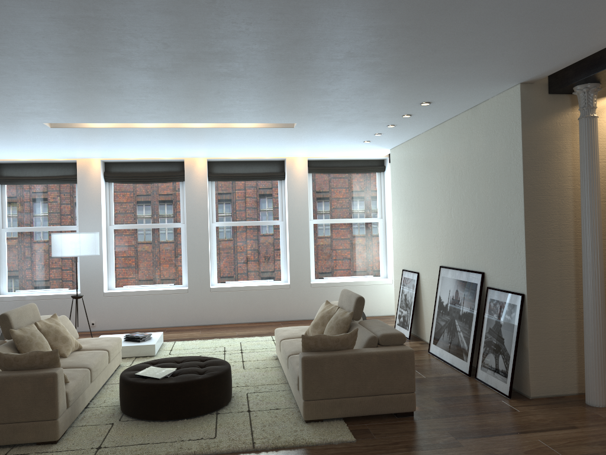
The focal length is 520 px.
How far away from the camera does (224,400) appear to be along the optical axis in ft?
16.1

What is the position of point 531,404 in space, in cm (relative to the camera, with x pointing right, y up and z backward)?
(209, -162, -480)

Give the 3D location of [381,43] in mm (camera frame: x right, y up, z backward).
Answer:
(571, 1338, -3822)

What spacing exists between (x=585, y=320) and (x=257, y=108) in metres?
3.86

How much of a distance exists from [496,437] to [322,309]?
8.47ft

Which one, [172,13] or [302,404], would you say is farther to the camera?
[302,404]

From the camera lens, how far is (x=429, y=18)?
3.39 meters

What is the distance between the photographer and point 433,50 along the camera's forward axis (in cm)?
401

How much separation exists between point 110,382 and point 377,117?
435 centimetres

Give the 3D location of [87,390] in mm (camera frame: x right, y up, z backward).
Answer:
(-2063, -1554, -5020)

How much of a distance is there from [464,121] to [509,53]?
6.83 feet

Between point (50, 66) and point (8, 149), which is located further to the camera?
point (8, 149)

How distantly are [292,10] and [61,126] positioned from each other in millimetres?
4339

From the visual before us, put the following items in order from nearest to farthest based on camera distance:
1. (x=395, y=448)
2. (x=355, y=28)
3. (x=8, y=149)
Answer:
(x=355, y=28) < (x=395, y=448) < (x=8, y=149)

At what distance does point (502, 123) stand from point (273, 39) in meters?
2.79

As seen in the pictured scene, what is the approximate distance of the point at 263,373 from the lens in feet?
19.9

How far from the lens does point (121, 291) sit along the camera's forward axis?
931 cm

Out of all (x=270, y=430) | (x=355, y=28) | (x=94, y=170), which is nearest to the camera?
(x=355, y=28)

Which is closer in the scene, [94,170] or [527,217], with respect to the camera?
[527,217]

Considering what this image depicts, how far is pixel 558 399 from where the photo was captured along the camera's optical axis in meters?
4.94

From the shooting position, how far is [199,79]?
4572mm

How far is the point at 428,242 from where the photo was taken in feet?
24.2

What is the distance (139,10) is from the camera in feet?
10.3
